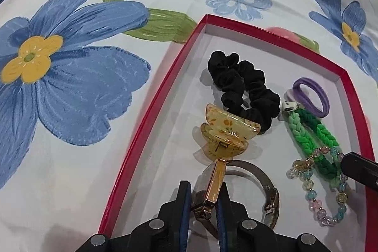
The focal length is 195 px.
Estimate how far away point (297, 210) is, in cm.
13.4
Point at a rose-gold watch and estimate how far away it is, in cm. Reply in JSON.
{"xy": [212, 183], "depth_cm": 10.9}
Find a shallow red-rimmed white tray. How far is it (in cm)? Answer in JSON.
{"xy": [155, 108], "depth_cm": 13.4}
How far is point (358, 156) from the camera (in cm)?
12.1
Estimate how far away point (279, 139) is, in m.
0.16
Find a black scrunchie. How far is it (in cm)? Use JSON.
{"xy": [243, 89], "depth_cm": 16.1}
